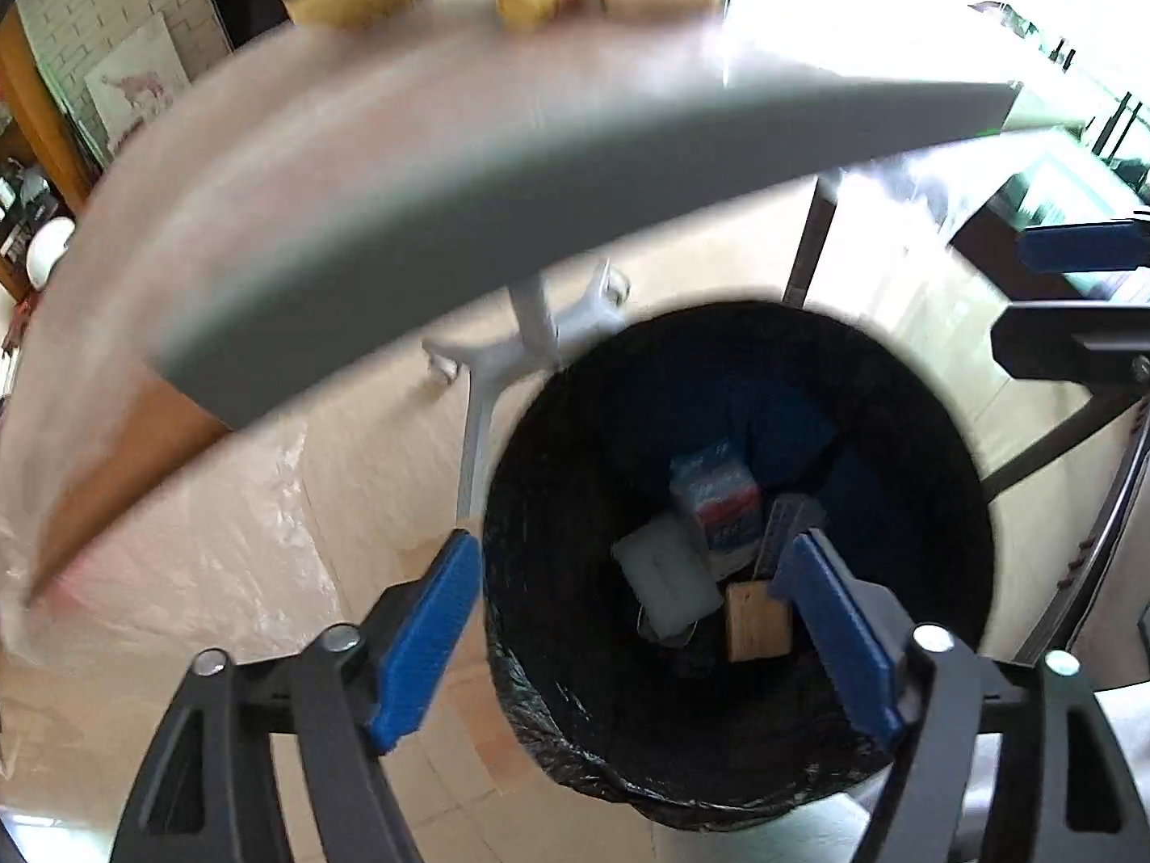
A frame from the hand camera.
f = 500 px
Work out which of the pale flat packet and the table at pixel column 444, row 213 is closer to the camera. Answer: the table
Can you tell me whether the white metal leg or the round bin is closer to the camera? Answer: the round bin
how wide the pale flat packet is? Answer: ~52mm
Let me know the depth of the small brown box. Answer: ~309mm
